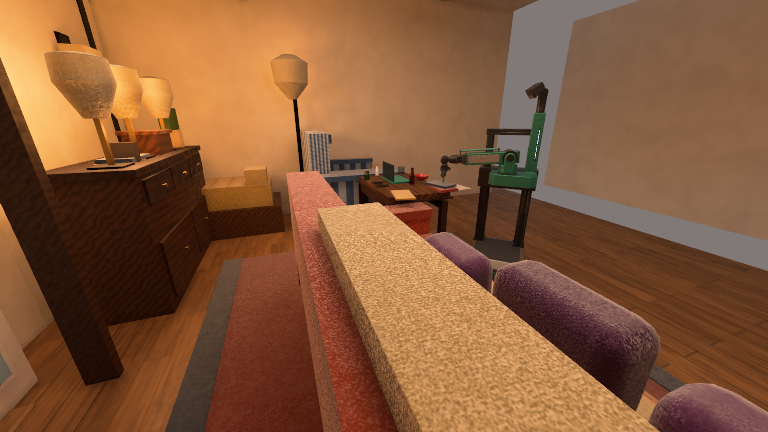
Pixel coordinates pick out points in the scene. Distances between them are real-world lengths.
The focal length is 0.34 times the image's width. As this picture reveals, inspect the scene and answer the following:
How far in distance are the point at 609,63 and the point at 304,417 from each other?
6.281 m

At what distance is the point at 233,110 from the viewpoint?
3.677m

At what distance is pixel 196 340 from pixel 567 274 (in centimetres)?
303.1

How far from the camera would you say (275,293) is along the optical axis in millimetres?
2335

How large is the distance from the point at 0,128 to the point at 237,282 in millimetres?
1662

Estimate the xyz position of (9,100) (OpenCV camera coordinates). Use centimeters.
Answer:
(-150.1, -46.3, 113.9)

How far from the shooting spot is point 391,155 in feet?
15.123

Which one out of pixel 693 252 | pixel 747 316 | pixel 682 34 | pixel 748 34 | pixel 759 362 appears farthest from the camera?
pixel 682 34

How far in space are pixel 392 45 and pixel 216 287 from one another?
3.823 metres

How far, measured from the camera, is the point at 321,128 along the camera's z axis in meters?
4.114

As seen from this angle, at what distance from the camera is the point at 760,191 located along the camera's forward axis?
131.35 inches

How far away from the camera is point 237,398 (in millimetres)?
1464

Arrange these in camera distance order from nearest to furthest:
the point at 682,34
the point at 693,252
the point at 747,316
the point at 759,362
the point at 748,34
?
the point at 759,362, the point at 747,316, the point at 693,252, the point at 748,34, the point at 682,34

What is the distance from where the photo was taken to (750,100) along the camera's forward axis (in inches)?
131.02

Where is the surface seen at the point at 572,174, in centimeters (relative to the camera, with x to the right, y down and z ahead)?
(362.5, -79.8, 546.6)

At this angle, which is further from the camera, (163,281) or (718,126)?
(718,126)

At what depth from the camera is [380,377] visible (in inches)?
14.60

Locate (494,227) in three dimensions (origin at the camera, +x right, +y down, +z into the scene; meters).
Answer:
(1.461, 0.152, 3.757)

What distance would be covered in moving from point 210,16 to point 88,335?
350.5 centimetres

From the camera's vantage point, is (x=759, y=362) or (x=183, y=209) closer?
(x=759, y=362)

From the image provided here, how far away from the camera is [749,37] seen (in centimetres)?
328.2

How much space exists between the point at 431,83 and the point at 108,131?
4.121 m

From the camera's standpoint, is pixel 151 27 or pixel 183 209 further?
pixel 151 27
